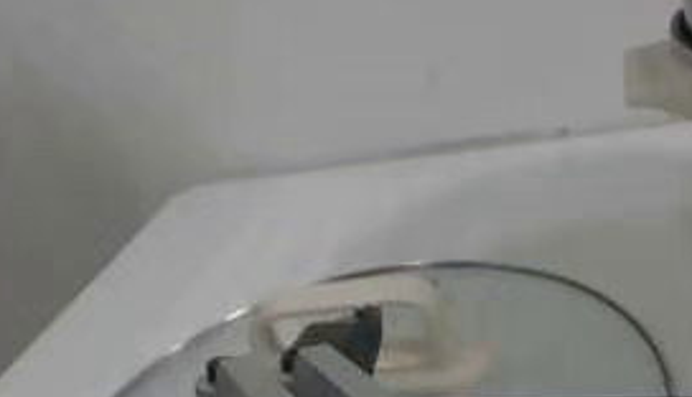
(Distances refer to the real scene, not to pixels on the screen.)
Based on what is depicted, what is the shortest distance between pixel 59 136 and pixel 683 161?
1.771 feet

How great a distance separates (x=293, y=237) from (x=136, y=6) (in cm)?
25.7

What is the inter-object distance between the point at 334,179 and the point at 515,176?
0.523ft

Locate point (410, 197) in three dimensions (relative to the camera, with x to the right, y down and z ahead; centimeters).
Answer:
(5.2, -0.2, 65.3)

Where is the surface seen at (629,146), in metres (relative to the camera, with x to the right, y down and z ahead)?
(0.229, -0.041, 0.651)

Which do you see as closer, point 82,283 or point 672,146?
point 672,146

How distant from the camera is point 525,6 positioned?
66.8cm

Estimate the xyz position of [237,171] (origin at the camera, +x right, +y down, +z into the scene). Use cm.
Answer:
(-9.2, -2.5, 77.8)

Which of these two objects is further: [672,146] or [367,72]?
[367,72]

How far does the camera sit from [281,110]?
0.747 metres

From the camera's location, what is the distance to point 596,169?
2.060 feet

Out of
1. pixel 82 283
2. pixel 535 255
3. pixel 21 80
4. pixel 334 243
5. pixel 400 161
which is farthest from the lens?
pixel 82 283

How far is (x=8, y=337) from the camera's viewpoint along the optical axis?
2.942 ft

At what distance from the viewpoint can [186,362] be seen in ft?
1.638

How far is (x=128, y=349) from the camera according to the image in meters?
0.533

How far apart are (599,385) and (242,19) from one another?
459 mm

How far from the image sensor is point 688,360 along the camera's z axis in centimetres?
39.2

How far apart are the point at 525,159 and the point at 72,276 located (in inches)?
17.63

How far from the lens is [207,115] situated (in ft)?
2.500

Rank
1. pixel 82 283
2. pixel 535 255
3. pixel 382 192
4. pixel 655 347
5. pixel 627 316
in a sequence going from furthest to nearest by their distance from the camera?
1. pixel 82 283
2. pixel 382 192
3. pixel 535 255
4. pixel 627 316
5. pixel 655 347

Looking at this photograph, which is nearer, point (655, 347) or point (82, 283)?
point (655, 347)

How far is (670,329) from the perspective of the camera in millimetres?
420

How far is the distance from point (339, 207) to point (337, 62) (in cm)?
13.3
